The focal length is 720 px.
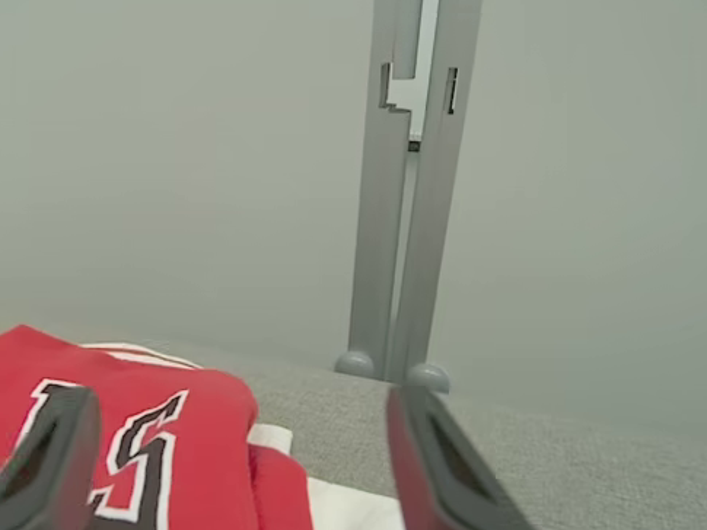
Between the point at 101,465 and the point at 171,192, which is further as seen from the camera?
the point at 171,192

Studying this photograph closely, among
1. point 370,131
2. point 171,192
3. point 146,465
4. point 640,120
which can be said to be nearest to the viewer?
point 146,465

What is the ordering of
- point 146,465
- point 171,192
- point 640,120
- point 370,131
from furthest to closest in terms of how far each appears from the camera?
1. point 171,192
2. point 370,131
3. point 640,120
4. point 146,465

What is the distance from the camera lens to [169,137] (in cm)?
68.4

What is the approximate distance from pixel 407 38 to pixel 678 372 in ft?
1.152

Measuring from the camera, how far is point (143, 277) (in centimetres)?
74.1

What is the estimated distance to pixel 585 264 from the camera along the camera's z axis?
63.2 centimetres

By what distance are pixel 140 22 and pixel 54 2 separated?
0.094 m

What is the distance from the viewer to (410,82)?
623mm

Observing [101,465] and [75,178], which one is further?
[75,178]

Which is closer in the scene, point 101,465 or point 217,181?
point 101,465

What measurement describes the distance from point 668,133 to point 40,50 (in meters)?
0.554

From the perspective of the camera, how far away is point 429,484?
0.086 m

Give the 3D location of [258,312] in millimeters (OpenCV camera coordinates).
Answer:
(-94, 48, 720)

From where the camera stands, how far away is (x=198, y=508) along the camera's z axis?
14.3cm

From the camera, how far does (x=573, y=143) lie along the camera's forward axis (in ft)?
1.991

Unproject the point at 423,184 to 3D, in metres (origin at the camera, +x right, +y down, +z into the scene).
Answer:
(0.057, -0.067, 0.644)

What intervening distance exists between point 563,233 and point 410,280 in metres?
0.131

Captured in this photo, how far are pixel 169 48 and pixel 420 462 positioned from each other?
0.634m

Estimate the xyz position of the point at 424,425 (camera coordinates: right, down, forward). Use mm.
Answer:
(9, 21, 96)

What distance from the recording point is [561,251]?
634 mm

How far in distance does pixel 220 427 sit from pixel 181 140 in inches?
21.64

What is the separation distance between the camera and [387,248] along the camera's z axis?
669 mm
